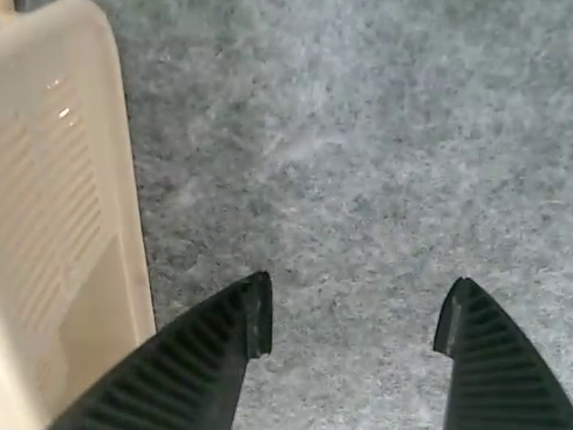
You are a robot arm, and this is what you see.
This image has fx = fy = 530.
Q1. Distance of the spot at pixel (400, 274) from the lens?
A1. 18.2cm

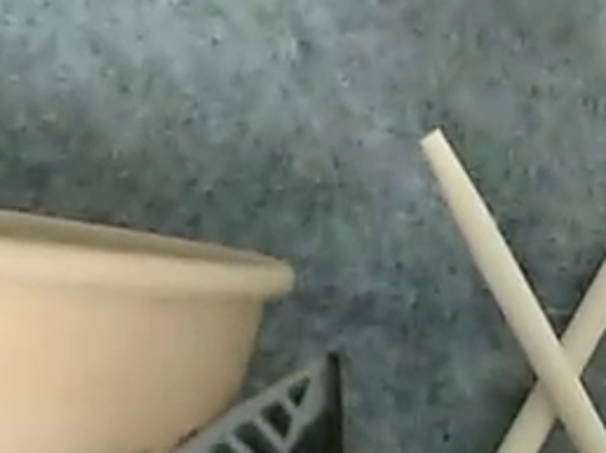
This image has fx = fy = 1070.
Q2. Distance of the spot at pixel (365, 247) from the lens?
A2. 16.7cm

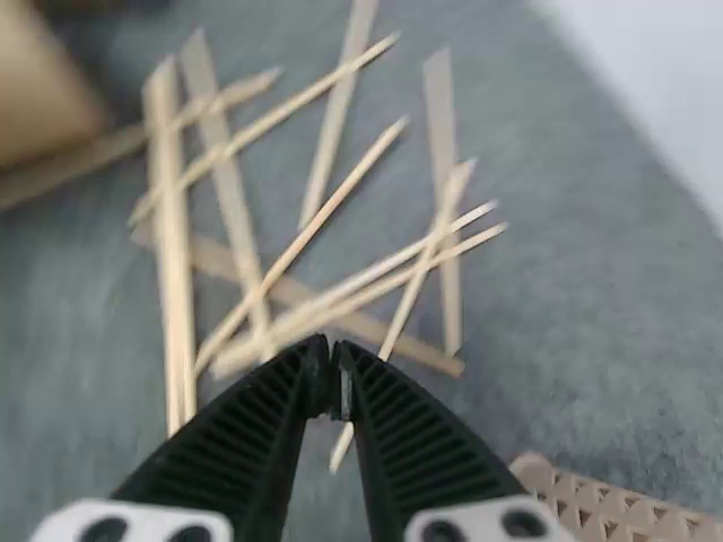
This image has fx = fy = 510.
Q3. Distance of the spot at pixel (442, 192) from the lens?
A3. 31.0cm

